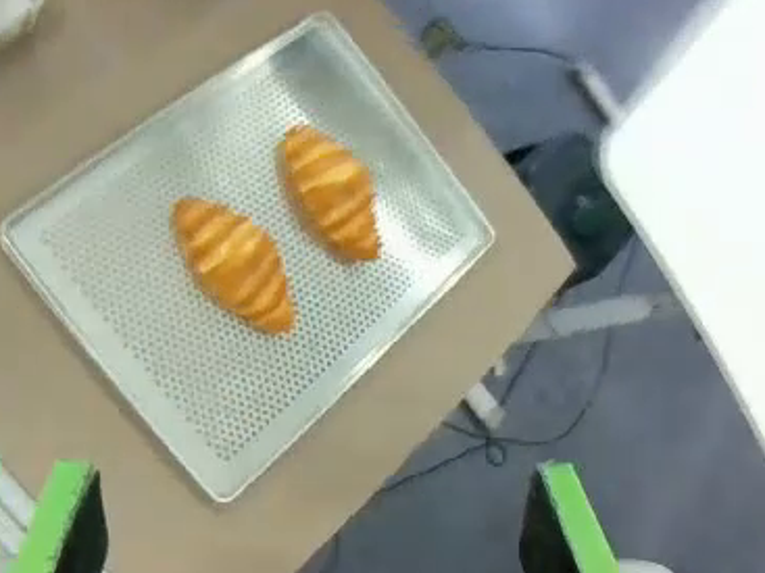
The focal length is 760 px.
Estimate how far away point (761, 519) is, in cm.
218.8
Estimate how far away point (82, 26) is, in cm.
67.2
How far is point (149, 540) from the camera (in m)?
0.605
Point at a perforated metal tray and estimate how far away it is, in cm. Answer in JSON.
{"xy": [228, 396], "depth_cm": 65.6}
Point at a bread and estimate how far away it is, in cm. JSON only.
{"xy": [232, 257], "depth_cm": 63.7}
